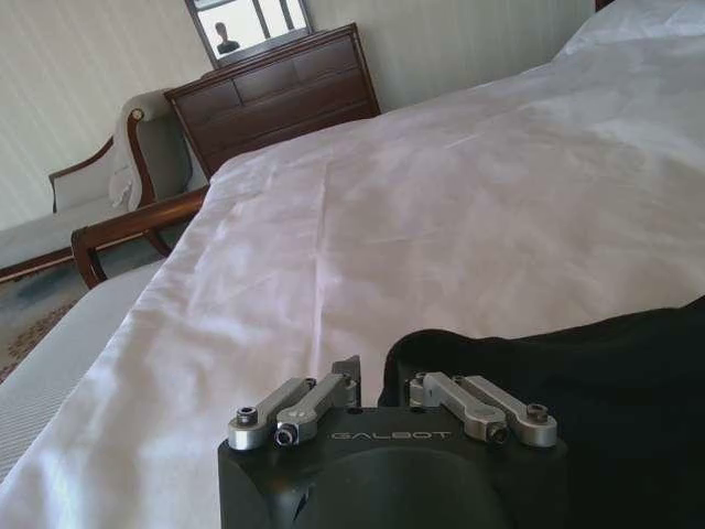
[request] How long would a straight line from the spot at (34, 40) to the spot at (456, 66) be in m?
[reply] It comes to 2.69m.
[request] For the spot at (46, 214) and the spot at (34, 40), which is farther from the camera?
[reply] The farther one is the spot at (46, 214).
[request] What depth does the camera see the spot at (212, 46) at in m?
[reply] It's 2.74m away.
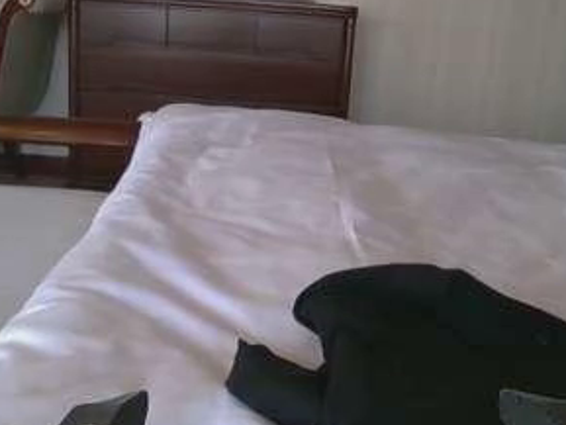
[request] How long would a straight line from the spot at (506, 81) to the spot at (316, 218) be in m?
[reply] It comes to 3.00m.
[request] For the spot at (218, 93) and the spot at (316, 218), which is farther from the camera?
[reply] The farther one is the spot at (218, 93).
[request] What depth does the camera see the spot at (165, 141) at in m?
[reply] It's 1.34m away.
